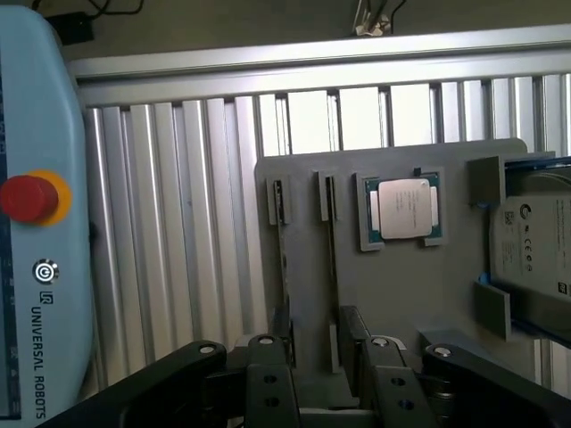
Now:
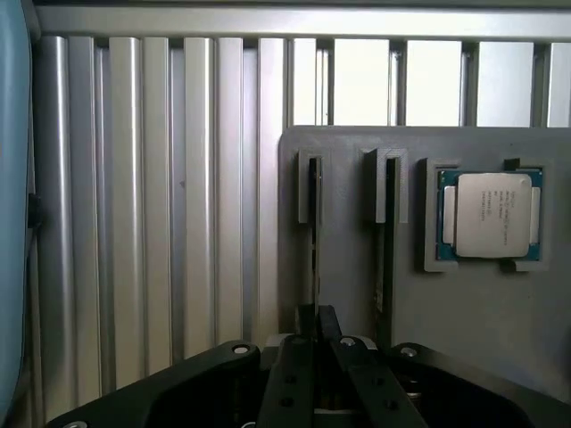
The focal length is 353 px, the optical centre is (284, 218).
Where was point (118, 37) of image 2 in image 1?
[136, 105]
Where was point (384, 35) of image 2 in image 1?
[322, 87]
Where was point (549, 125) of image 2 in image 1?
[445, 140]
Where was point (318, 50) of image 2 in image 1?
[277, 101]
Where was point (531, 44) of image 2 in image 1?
[427, 84]
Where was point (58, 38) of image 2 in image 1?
[95, 109]
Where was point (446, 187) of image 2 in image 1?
[371, 192]
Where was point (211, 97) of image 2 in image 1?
[205, 141]
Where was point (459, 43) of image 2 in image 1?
[375, 88]
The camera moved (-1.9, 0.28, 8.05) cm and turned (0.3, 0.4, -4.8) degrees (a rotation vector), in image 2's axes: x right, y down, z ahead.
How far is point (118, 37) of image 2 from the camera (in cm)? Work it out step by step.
In image 1: (136, 105)
Lens distortion: small
Without the rotation = (136, 105) rotated by (-0.3, -0.4, 4.8) degrees = (143, 95)
Parallax in y = 95 - 37 = 58 px
Pixels from centre = 95 - 218 = -123 px
Depth = (focal length * move down - pixels from centre * move ahead) / parallax = (353 * 0.28 - (-123) * 8.05) / 58 = (98.84 - (-990.15)) / 58 = 1088.99 / 58 = 18.8 cm
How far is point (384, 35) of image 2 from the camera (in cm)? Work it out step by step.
In image 1: (322, 87)
Lens distortion: small
Without the rotation = (322, 87) rotated by (-0.3, -0.4, 4.8) degrees = (330, 93)
Parallax in y = 93 - 35 = 58 px
Pixels from centre = 93 - 218 = -125 px
Depth = (focal length * move down - pixels from centre * move ahead) / parallax = (353 * 0.28 - (-125) * 8.05) / 58 = (98.84 - (-1006.25)) / 58 = 1105.09 / 58 = 19.1 cm
